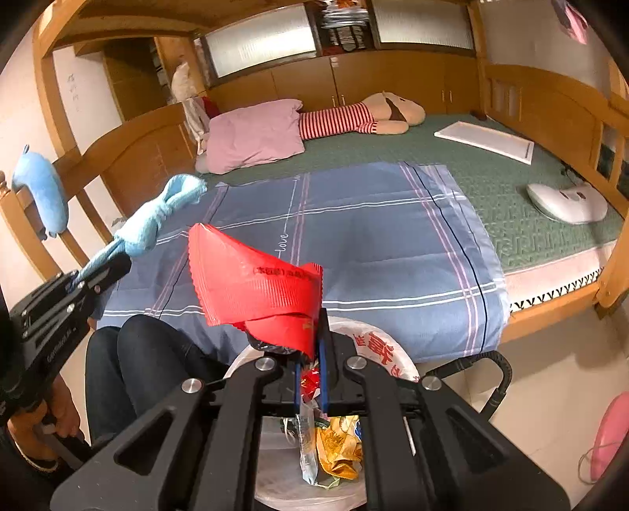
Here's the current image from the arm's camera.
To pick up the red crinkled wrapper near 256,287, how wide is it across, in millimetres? 33
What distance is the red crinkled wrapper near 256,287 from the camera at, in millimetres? 89
